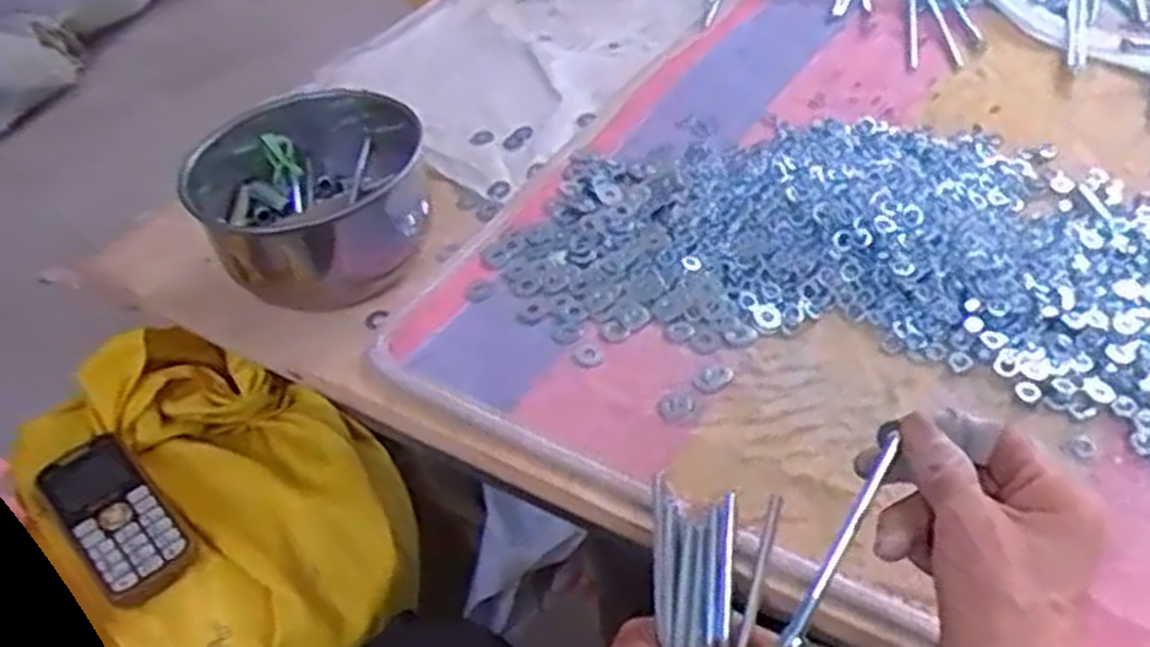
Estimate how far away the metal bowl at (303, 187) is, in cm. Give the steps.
Opposite edges: (177, 193), (430, 193)
Actual size ≈ 17.8 cm
Size in pixels = 430 − 177 = 253 px
Focal length ≈ 950 px
Distance from the camera = focal length × actual size ÷ size in pixels = 950 × 17.8 ÷ 253 = 66.8 cm
